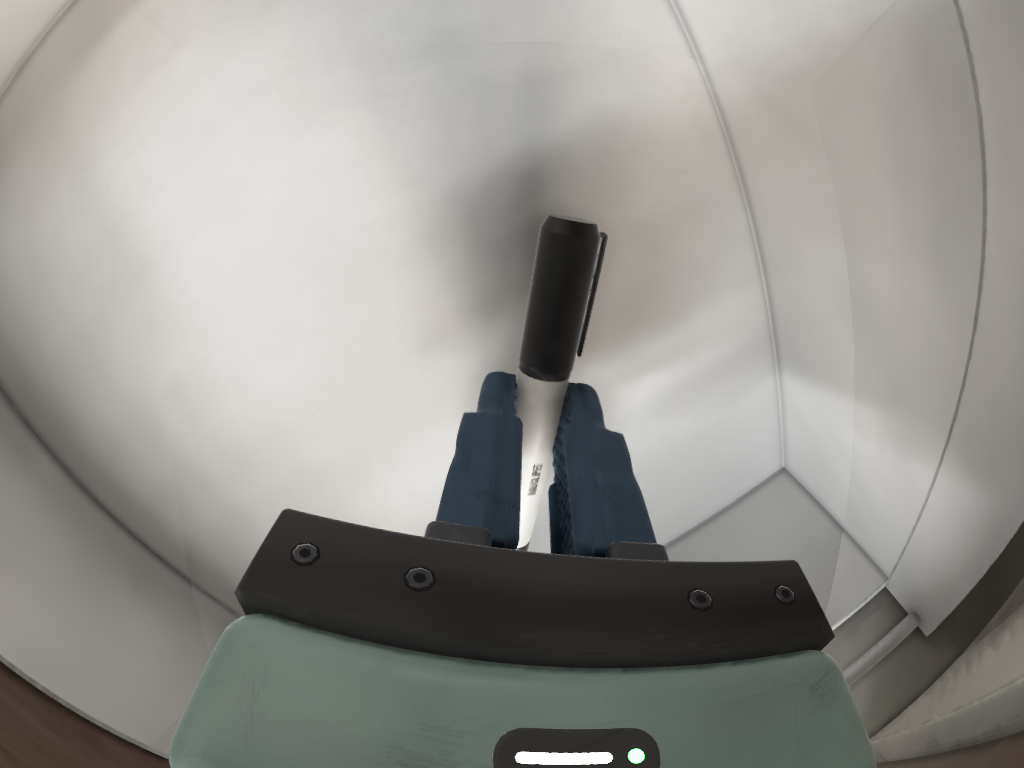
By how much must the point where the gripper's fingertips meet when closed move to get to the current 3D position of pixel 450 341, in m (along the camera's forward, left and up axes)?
(0.019, 0.033, 0.027)

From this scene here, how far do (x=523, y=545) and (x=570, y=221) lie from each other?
12.6cm

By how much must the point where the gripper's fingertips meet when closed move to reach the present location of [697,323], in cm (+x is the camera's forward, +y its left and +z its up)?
(4.1, -8.0, 3.9)

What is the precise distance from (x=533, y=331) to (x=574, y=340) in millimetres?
13

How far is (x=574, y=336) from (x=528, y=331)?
0.014m

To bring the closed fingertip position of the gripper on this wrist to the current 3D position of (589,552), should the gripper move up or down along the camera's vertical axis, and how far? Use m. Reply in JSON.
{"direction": "down", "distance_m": 0.023}

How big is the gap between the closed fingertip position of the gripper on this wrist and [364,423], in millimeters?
78

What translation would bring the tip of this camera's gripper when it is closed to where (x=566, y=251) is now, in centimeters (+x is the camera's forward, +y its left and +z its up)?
(-3.7, -0.7, 4.7)

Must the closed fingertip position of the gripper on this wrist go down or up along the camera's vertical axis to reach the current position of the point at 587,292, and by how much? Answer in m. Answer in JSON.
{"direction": "up", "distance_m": 0.037}

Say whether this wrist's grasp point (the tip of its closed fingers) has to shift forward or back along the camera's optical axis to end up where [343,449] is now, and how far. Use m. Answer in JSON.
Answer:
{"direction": "forward", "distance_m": 0.032}

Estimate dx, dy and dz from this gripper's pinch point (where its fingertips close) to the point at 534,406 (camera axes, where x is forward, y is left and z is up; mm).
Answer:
(-14, 1, 3)

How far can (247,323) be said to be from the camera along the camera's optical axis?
0.489ft

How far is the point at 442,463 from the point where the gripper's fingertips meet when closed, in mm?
68

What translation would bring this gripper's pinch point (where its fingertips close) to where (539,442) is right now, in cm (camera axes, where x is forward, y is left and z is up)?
(-0.7, -0.1, -1.0)

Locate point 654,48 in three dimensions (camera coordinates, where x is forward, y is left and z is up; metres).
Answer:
(0.130, -0.056, 0.132)

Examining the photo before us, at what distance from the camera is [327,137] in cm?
12.5

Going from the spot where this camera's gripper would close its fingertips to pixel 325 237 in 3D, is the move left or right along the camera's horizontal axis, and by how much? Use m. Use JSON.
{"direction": "left", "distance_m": 0.076}

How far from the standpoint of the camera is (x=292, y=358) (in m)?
0.160

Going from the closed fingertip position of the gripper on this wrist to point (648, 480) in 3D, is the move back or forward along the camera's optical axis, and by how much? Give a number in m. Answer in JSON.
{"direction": "forward", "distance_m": 0.084}

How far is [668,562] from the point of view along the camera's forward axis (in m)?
0.066
